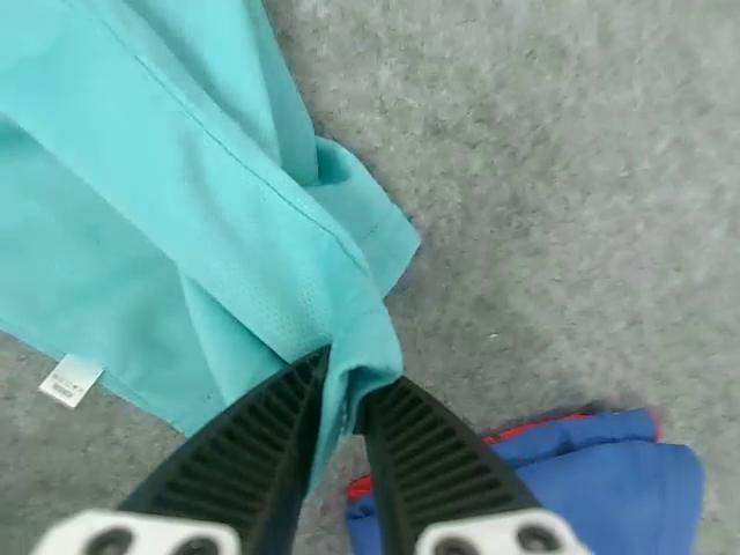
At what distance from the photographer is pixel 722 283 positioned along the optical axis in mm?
302

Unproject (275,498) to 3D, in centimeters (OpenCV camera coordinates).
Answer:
(-1.7, 3.6, 8.6)

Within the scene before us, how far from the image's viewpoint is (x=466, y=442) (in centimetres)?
9.8

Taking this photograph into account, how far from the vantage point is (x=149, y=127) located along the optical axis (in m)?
0.14

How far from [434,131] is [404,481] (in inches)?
6.56

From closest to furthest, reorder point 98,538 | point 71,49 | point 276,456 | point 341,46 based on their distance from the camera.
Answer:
point 98,538
point 276,456
point 71,49
point 341,46

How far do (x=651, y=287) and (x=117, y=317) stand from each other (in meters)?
0.26

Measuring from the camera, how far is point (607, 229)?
0.873ft

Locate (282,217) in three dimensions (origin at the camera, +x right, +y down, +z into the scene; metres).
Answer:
(-0.028, -0.017, 0.146)

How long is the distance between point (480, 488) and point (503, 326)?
0.567 ft

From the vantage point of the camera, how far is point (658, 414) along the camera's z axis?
0.30 metres

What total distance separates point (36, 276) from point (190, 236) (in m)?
0.06

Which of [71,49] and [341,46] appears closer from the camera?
[71,49]

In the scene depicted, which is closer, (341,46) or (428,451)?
(428,451)

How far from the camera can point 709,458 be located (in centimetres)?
32.6

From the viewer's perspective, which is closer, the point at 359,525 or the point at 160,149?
the point at 160,149

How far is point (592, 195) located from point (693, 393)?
0.14 metres

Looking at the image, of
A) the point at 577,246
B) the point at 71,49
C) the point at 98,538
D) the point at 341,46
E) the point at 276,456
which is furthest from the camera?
the point at 577,246

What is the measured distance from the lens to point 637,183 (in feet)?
0.88

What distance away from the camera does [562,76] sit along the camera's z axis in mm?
241

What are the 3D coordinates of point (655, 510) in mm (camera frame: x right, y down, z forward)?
(127, 107, 242)

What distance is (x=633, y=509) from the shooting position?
0.24 m

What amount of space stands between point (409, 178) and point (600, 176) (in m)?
0.10
